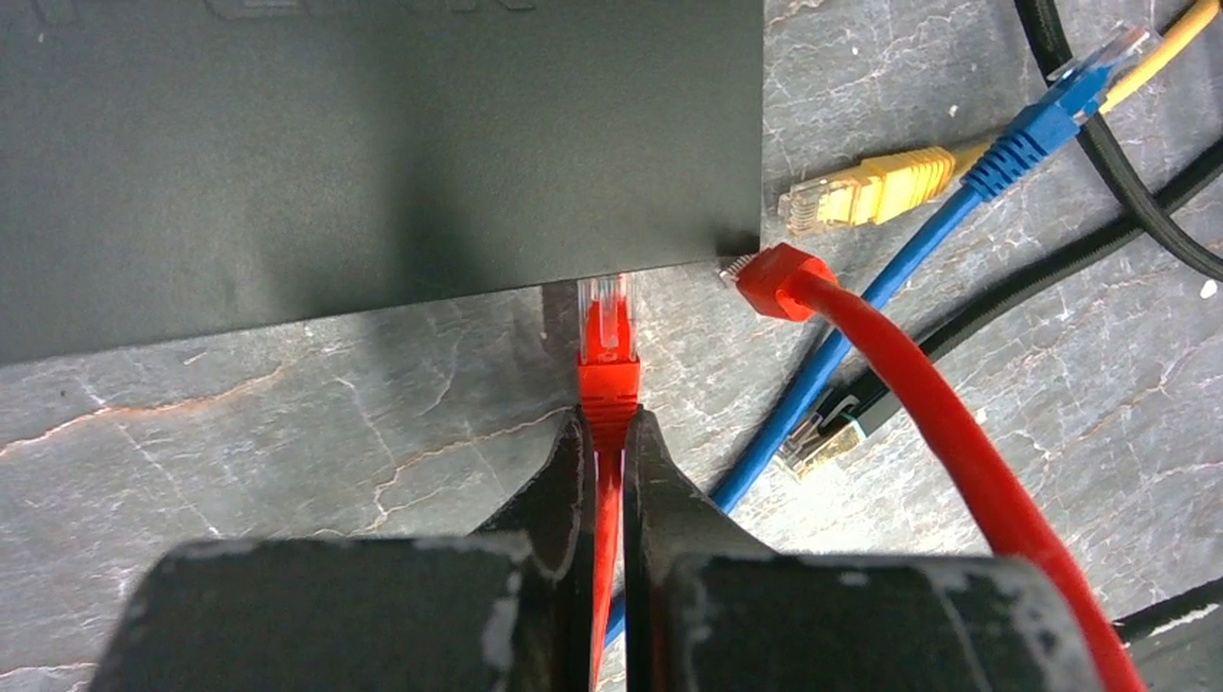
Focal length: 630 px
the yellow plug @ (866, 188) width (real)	1.5 cm.
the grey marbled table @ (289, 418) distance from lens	13.1 cm.
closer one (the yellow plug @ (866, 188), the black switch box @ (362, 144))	The black switch box.
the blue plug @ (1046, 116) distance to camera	13.3 cm.
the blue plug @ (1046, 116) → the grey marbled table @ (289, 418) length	17.4 cm.
